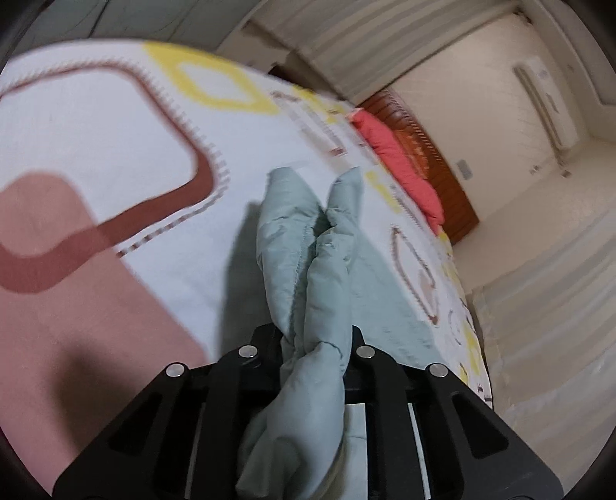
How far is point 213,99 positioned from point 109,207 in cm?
23.9

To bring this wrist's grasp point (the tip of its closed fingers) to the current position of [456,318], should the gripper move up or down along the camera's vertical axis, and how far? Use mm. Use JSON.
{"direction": "down", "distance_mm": 224}

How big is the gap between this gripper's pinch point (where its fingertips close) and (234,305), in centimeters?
5.6

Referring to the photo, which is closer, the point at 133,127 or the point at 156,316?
the point at 156,316

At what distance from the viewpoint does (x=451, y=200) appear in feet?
5.41

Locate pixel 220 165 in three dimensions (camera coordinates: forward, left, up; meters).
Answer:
(0.214, 0.087, 0.082)

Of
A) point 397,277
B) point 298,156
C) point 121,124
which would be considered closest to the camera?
point 121,124

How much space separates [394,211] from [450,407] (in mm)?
727

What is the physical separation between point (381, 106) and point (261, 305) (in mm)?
1829

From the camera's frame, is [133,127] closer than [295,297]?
No

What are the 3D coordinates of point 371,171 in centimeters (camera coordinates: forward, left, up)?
(79.8, -22.9, 27.7)

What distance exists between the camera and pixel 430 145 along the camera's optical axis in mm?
1534

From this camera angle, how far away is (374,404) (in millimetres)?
54

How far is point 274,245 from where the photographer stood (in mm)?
125

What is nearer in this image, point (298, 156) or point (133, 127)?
point (133, 127)

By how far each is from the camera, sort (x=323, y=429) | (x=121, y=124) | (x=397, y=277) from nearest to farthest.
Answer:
(x=323, y=429)
(x=121, y=124)
(x=397, y=277)

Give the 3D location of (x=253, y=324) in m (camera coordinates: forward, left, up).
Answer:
(0.158, 0.038, -0.054)

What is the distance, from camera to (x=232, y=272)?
0.551 ft

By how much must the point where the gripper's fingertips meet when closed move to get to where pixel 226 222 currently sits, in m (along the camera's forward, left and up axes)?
(0.056, 0.067, 0.056)

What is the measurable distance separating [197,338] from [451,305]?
34.29 inches

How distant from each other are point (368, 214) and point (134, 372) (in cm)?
48.1

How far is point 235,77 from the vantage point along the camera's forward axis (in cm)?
36.6

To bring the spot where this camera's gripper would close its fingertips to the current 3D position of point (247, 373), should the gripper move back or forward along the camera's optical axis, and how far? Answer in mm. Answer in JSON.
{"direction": "back", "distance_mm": 61}

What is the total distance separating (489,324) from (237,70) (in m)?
1.44

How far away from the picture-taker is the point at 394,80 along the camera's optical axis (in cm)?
139.4

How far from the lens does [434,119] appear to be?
1.45 meters

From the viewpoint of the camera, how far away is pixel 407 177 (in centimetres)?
125.1
